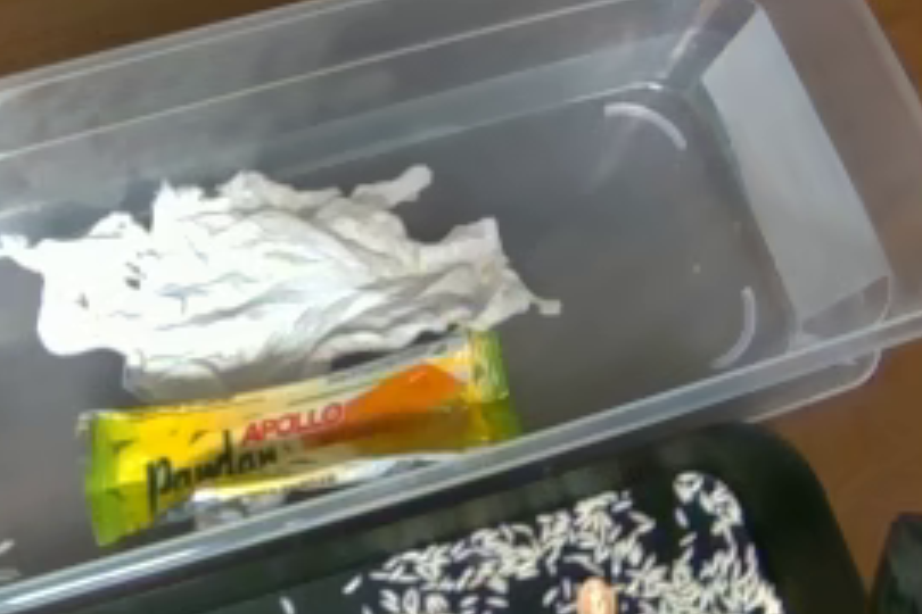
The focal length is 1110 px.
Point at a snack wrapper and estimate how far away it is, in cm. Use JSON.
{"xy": [206, 458], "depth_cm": 33.8}
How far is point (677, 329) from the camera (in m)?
0.381
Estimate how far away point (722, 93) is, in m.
0.384
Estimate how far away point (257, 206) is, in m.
0.374
